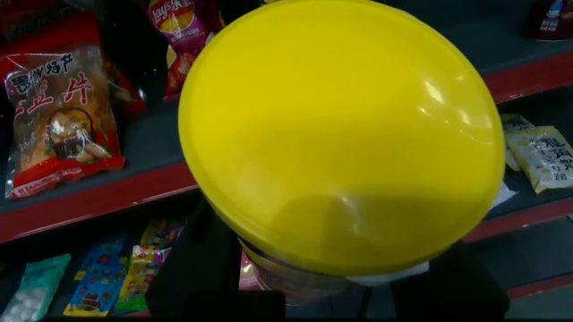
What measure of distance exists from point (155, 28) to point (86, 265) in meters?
0.733

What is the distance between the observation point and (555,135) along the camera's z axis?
2.478 feet

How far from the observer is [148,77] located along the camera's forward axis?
570 mm

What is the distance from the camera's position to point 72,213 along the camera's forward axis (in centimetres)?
41.8

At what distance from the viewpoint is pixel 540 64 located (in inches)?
14.42

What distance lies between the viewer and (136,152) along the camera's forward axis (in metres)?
0.431

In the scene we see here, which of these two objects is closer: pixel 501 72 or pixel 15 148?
pixel 501 72

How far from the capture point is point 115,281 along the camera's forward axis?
79.5 centimetres

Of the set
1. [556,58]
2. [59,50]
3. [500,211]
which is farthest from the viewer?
[500,211]

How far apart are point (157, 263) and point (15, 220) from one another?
1.270 ft

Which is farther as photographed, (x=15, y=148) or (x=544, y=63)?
(x=15, y=148)

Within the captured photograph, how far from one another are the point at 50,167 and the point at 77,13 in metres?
0.255

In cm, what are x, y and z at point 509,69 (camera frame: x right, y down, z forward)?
(27.9, -12.2, 36.8)

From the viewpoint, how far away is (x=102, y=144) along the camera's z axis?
16.28 inches

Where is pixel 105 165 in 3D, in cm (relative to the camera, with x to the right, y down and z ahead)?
(-25.6, -0.2, 41.1)

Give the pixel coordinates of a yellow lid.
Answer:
(340, 134)

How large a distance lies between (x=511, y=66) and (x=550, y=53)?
49mm

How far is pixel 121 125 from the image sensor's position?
1.651ft
